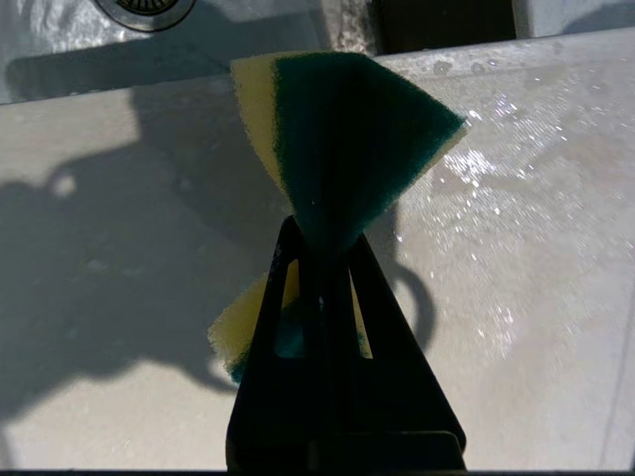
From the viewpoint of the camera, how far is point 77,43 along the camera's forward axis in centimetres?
45.4

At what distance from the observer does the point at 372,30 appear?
0.542 metres

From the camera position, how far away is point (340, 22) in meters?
0.553

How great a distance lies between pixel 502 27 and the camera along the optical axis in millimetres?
380

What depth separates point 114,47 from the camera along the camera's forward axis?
46.8 centimetres

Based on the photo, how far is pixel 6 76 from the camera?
0.434m

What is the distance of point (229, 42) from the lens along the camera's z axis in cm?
50.9

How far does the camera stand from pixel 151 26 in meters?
0.478

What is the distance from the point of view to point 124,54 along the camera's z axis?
0.473 m
